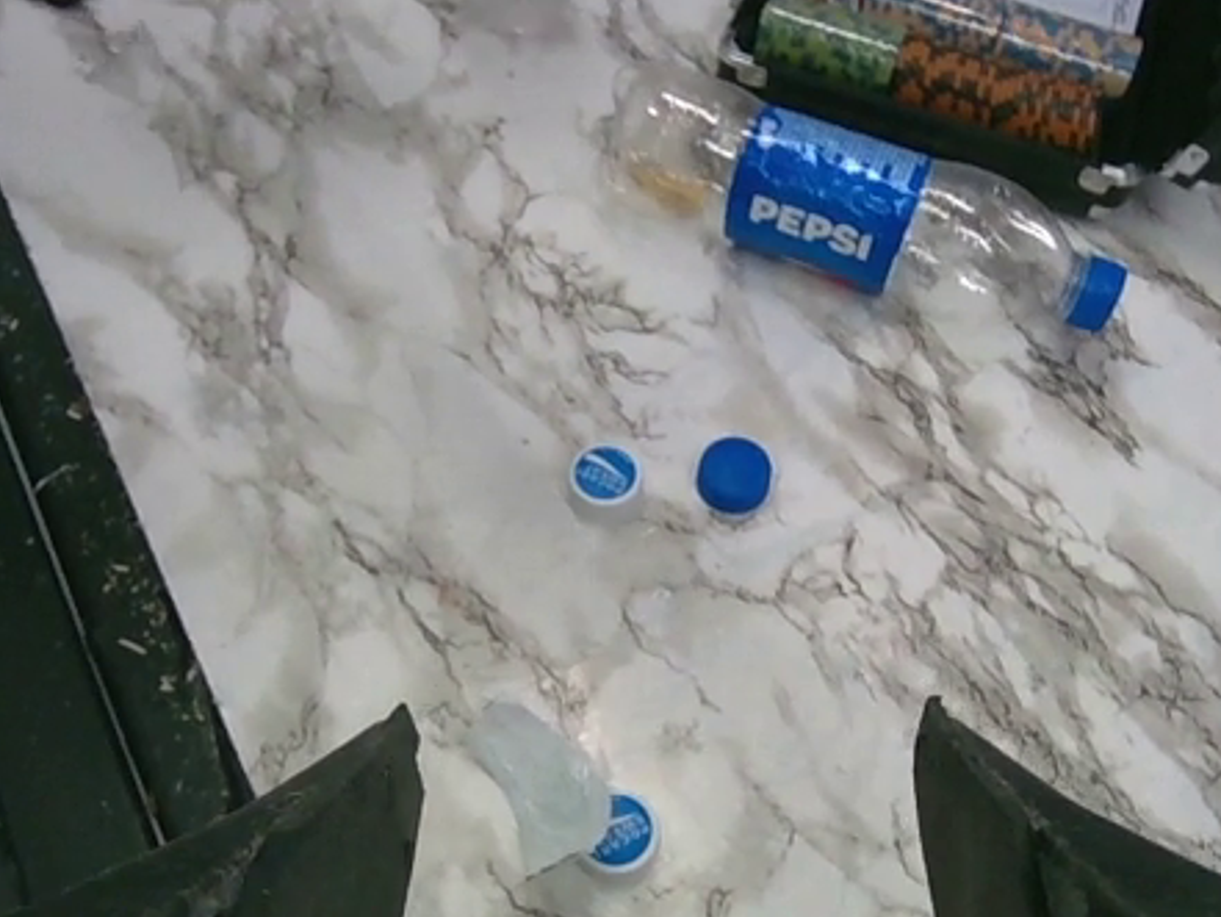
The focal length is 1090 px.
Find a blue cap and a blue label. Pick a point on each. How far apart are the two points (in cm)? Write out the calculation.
Blue cap: pixel (732, 469), depth ≈ 43.7 cm
Blue label: pixel (823, 195), depth ≈ 45.3 cm
Offset in the image plane ≈ 12.3 cm
Depth offset = 45.3 - 43.7 = 1.6 cm
Straight-line distance = sqrt(offset in the image plane^2 + depth offset^2) = sqrt(12.3^2 + 1.6^2) = 12.4 cm
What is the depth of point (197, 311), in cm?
46.6
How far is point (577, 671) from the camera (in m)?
0.409
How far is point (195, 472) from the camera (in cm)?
43.3
